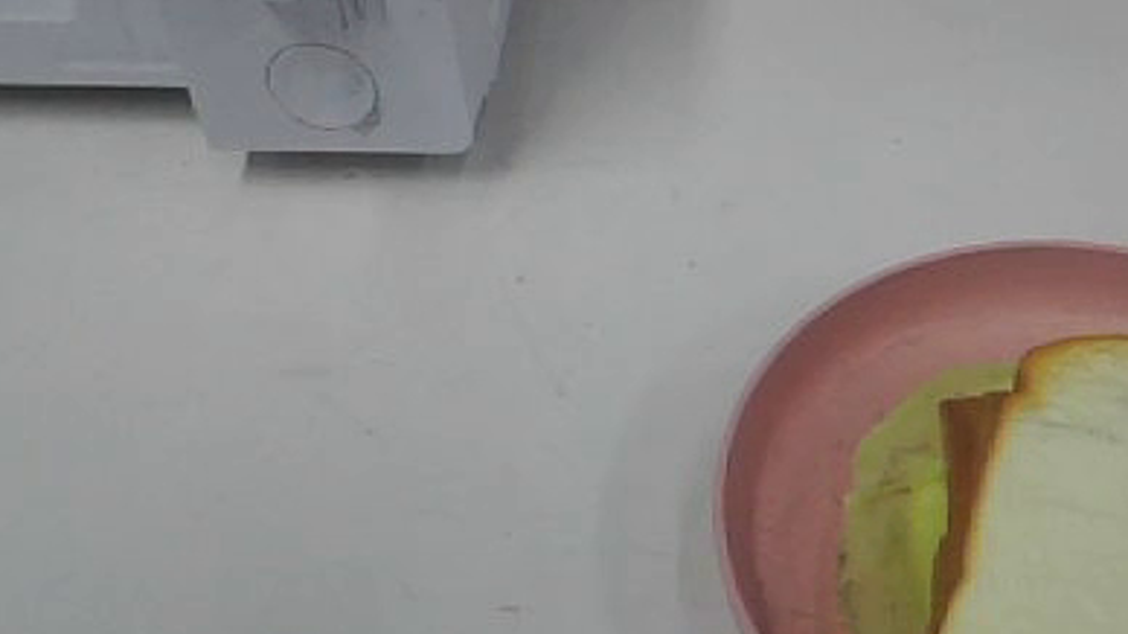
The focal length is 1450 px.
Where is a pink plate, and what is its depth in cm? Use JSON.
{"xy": [989, 301], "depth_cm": 46.6}
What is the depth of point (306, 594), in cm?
41.3
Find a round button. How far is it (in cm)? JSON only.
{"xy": [324, 88], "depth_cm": 49.2}
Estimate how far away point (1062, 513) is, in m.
0.369
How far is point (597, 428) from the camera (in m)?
0.453
